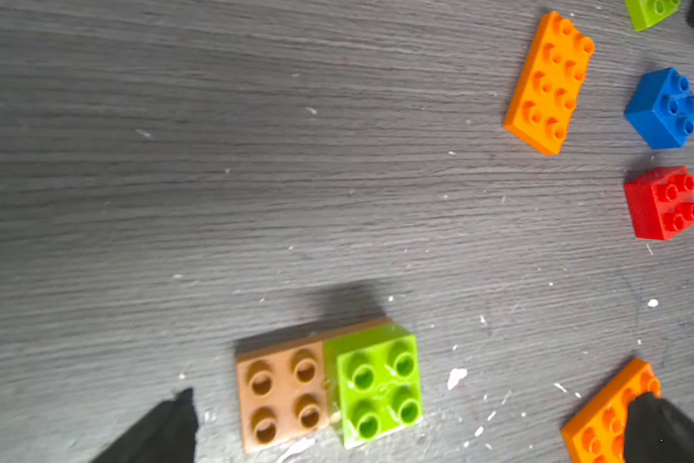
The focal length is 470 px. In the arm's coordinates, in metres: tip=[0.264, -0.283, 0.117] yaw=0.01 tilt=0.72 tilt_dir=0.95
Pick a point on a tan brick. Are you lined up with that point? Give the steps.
Tan brick: at (282, 392)
Spot straight below the gripper: (285, 324)
Gap right in the picture ≈ -0.003 m
Gap up in the picture ≈ -0.021 m
Picture right, in the arm's axes = (cos(yaw), sin(yaw)) = (cos(0.01), sin(0.01)) = (1.000, 0.010)
Picture up, in the arm's axes = (-sin(yaw), cos(yaw)) = (-0.010, 1.000)
Move = gap right × picture right + gap up × picture up = -0.003 × (1.000, 0.010) + (-0.021) × (-0.010, 1.000) = (-0.003, -0.021) m
New position = tip + move = (0.264, -0.283) + (-0.003, -0.021) = (0.261, -0.304) m
Length of the move = √((-0.003)² + (-0.021)²) = 0.021 m
Lined up (within 0.02 m)? 0.021 ≥ 0.02, so no
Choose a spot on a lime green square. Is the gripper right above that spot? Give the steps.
Lime green square: at (378, 384)
Spot straight below the gripper: (285, 324)
Gap right in the picture ≈ 0.028 m
Gap up in the picture ≈ -0.017 m
Picture right, in the arm's axes = (cos(yaw), sin(yaw)) = (cos(0.01), sin(0.01)) = (1.000, 0.010)
Picture up, in the arm's axes = (-sin(yaw), cos(yaw)) = (-0.010, 1.000)
Move = gap right × picture right + gap up × picture up = 0.028 × (1.000, 0.010) + (-0.017) × (-0.010, 1.000) = (0.028, -0.017) m
New position = tip + move = (0.264, -0.283) + (0.028, -0.017) = (0.292, -0.300) m
Length of the move = √(0.028² + (-0.017)²) = 0.033 m
Lined up (within 0.02 m)? 0.033 ≥ 0.02, so no
